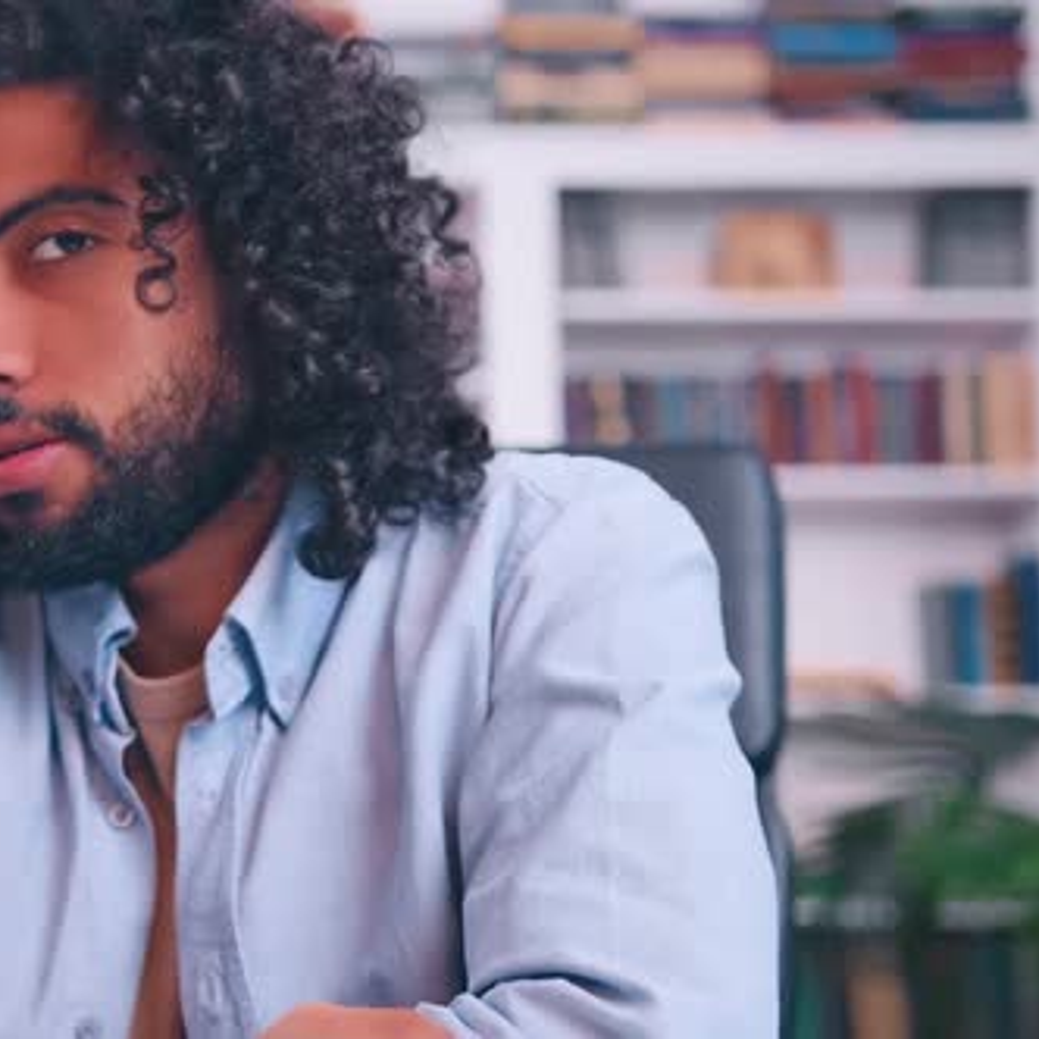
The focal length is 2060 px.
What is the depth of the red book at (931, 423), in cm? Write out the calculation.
Opposite edges: (927, 373), (929, 463)
Physical size ≈ 16.1 cm
Size in the image = √((929 - 927)² + (463 - 373)²) = 90 px
Distance from the camera = focal length · physical size / size in the image = 2060 · 16.1 / 90 = 368.5 cm
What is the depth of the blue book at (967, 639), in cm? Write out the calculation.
Opposite edges: (964, 582), (971, 685)
Physical size ≈ 18.6 cm
Size in the image = √((971 - 964)² + (685 - 582)²) = 103 px
Distance from the camera = focal length · physical size / size in the image = 2060 · 18.6 / 103 = 372.0 cm
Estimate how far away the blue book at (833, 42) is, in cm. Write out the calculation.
Opposite edges: (768, 42), (898, 42)
Physical size ≈ 23.7 cm
Size in the image = 898 - 768 = 130 px
Distance from the camera = focal length · physical size / size in the image = 2060 · 23.7 / 130 = 375.6 cm
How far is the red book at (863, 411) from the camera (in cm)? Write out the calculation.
Opposite edges: (859, 361), (868, 463)
Physical size ≈ 18.4 cm
Size in the image = √((868 - 859)² + (463 - 361)²) = 102 px
Distance from the camera = focal length · physical size / size in the image = 2060 · 18.4 / 102 = 371.6 cm
